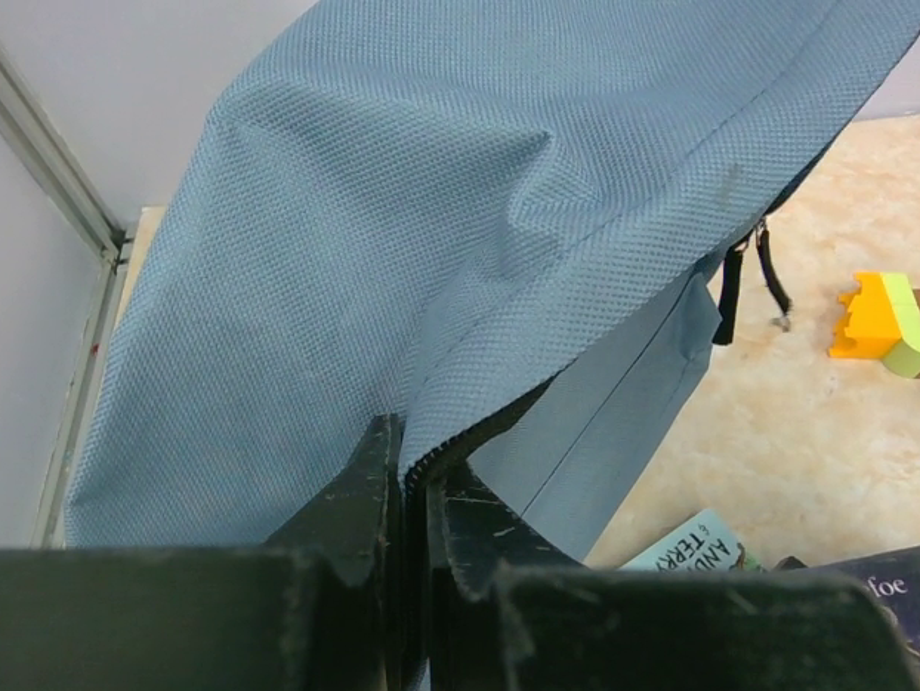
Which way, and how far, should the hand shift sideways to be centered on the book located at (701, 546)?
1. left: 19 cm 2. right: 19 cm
2
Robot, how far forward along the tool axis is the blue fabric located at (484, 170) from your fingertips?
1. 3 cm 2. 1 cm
1
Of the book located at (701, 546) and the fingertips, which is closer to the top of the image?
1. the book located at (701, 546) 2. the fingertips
2
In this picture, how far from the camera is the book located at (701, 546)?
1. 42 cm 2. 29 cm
1
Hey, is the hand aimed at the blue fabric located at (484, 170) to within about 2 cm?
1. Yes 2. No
2
